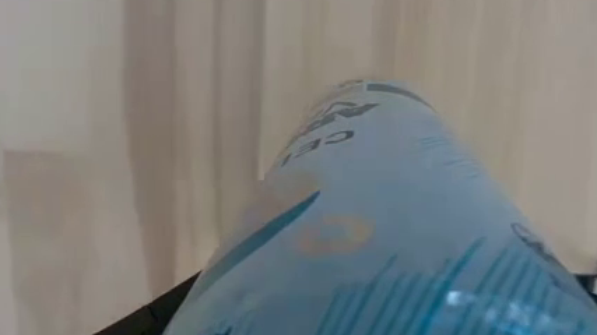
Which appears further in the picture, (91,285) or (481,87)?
(91,285)

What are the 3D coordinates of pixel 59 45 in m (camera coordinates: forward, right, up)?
(0.253, -0.128, 0.065)

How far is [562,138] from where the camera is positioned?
0.776ft

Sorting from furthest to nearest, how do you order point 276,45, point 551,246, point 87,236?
point 87,236
point 551,246
point 276,45

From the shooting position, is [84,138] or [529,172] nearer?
[529,172]

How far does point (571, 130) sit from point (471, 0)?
0.293 ft

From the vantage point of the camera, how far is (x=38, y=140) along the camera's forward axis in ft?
0.850

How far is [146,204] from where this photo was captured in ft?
0.883

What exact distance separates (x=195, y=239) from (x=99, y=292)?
2.55 inches

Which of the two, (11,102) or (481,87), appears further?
(11,102)

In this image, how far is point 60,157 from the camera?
0.858ft

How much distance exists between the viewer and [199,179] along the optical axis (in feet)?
0.885

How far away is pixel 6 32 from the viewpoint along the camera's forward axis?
0.822ft

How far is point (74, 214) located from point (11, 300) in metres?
0.064

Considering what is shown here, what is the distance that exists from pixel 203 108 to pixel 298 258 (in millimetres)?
215

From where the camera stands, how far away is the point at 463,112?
23.0cm

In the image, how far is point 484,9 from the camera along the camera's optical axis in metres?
0.224

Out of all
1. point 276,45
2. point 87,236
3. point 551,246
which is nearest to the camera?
point 276,45

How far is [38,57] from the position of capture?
253 millimetres

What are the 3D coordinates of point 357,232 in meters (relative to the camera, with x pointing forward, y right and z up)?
(0.064, 0.008, -0.009)

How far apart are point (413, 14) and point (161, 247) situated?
0.192 metres

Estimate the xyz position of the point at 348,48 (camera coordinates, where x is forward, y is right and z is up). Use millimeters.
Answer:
(221, 25, 58)

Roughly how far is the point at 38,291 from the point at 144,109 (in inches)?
4.90
